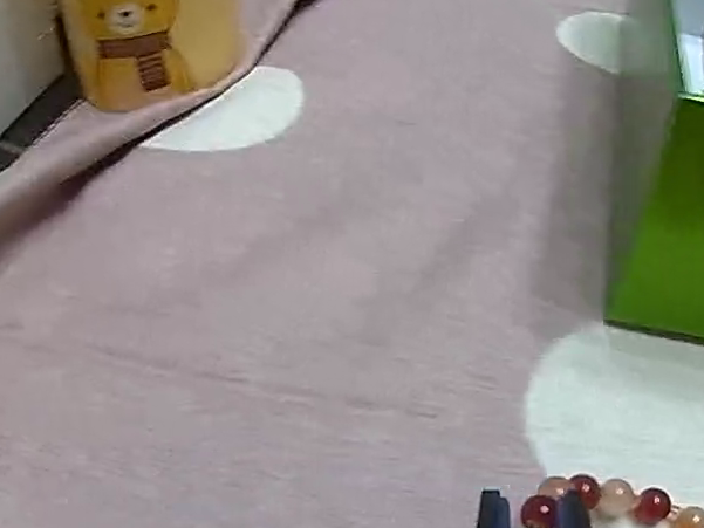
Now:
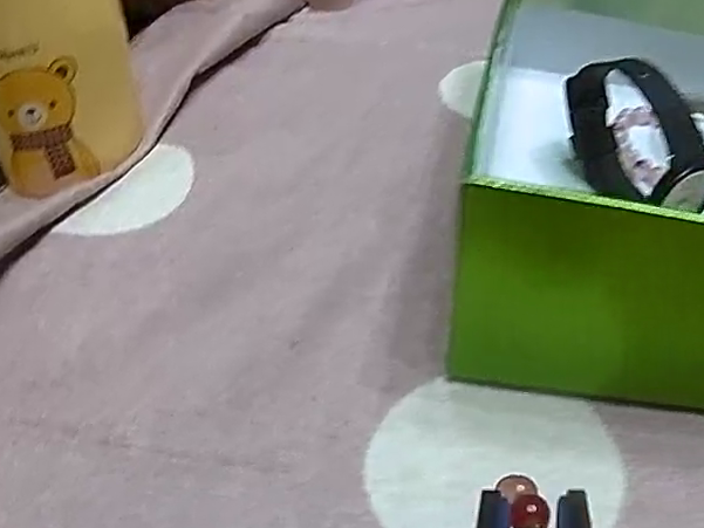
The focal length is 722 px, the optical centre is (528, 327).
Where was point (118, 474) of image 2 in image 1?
[229, 413]
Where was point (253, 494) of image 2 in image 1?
[395, 440]
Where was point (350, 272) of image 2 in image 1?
[487, 206]
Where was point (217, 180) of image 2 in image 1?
[328, 105]
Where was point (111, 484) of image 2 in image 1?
[220, 423]
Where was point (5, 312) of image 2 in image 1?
[84, 229]
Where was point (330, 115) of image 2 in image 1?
[445, 50]
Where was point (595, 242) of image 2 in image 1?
out of view
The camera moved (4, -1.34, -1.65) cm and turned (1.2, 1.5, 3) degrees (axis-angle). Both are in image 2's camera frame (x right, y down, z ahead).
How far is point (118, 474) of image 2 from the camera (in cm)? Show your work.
Match in image 1: (229, 413)
Lens distortion: too large to triangulate
Depth by eye ≈ 17.5 cm
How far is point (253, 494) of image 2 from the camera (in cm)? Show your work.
Match in image 1: (395, 440)
Lens distortion: too large to triangulate
Depth by eye ≈ 18.0 cm
